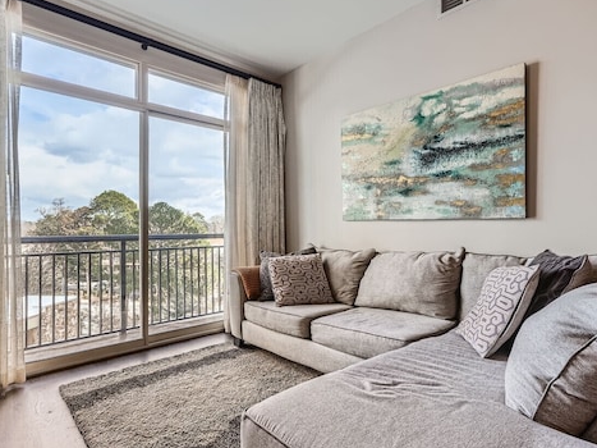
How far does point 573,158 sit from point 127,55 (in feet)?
10.8

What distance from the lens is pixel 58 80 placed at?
105 inches

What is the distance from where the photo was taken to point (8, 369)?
225 cm

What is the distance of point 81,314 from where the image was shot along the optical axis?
315 centimetres

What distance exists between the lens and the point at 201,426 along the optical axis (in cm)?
178

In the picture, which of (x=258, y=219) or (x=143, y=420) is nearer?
(x=143, y=420)

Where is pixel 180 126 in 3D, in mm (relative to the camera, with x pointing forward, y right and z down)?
(3413, -1128, -932)

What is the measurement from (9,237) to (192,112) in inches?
72.9

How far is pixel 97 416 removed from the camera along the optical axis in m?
1.88

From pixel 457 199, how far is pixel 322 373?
1.53 meters

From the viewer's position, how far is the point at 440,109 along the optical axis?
264 centimetres

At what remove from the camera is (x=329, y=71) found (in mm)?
3522

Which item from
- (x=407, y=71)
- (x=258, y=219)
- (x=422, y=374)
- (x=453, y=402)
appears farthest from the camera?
(x=258, y=219)

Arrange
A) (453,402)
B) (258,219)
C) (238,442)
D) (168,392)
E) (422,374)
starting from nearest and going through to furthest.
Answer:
(453,402), (422,374), (238,442), (168,392), (258,219)

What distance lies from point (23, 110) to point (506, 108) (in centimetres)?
329

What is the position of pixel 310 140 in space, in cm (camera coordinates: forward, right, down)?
(373, 12, -87)

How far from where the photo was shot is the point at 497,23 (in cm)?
240

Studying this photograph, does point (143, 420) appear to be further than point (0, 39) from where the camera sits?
No

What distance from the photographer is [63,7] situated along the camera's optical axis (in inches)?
104

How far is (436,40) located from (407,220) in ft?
4.46

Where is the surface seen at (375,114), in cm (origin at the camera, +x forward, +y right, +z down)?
(307, 65, -92)

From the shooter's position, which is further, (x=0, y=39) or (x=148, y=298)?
(x=148, y=298)

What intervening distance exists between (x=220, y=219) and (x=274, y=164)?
0.82m
